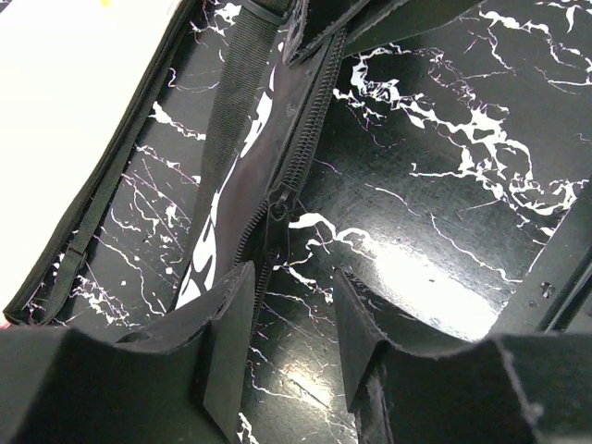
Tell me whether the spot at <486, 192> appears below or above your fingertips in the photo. above
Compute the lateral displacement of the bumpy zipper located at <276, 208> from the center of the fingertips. left: 6 mm
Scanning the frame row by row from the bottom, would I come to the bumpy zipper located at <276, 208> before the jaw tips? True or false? false
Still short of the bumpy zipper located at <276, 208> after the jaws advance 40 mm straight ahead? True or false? false
